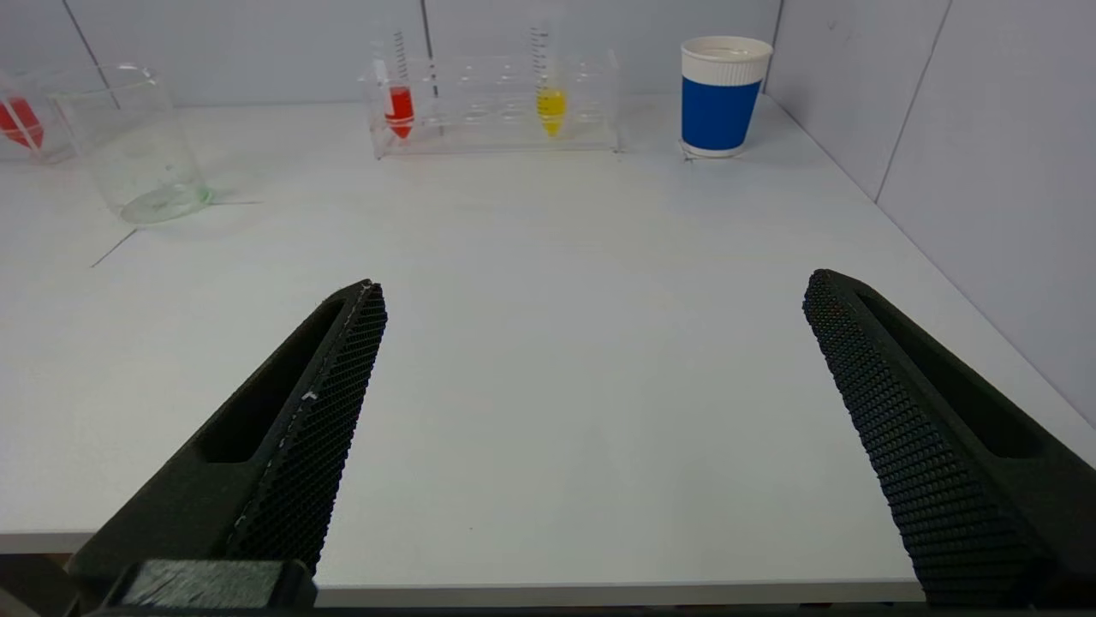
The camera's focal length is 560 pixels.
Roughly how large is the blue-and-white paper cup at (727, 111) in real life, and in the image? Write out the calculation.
Physical size ≈ 10.8 cm
Endpoints: (727, 36), (727, 156)
Size in pixels = 156 − 36 = 120 px
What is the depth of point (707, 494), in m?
0.24
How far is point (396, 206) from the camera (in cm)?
45.2
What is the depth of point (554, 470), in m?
0.25
